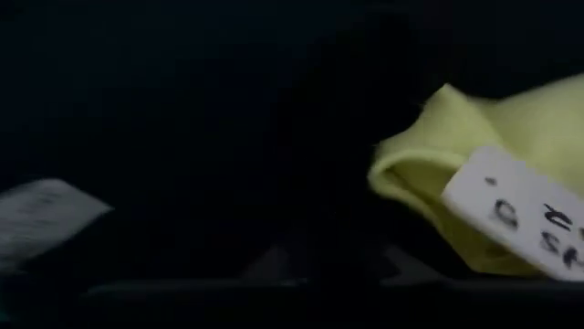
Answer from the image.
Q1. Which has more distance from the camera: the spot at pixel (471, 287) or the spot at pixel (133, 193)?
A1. The spot at pixel (133, 193)

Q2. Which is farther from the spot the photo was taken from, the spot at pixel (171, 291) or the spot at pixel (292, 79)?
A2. The spot at pixel (292, 79)

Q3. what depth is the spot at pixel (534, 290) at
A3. Approximately 3.5cm

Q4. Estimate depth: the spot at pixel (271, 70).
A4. Approximately 13.0cm

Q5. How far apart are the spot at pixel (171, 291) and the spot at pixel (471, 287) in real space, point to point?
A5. Approximately 3.6cm

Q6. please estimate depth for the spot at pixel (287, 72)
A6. Approximately 13.2cm

